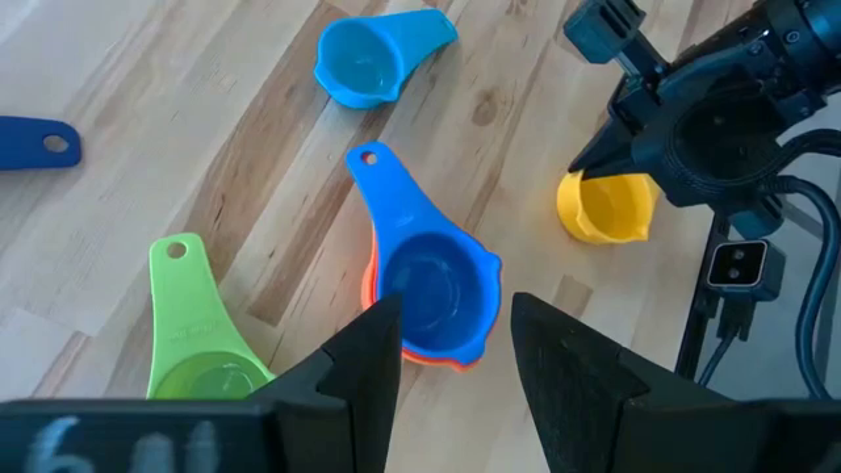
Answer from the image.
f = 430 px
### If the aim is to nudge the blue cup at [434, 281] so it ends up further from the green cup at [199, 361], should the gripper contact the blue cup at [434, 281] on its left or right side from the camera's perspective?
left

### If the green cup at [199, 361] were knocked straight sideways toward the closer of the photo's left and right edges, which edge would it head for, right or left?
left

